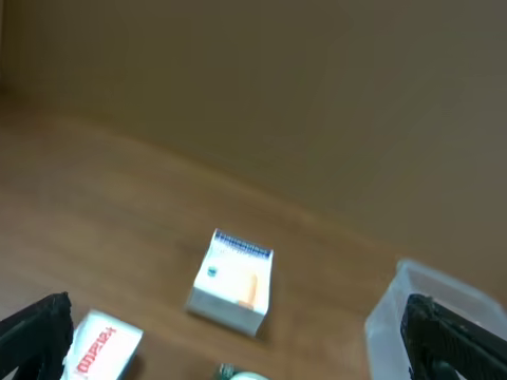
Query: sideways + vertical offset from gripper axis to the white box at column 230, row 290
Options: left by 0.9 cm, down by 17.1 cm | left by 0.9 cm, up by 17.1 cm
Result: left by 0.9 cm, down by 17.1 cm
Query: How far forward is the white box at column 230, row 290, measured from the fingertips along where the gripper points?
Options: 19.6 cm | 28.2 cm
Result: 19.6 cm
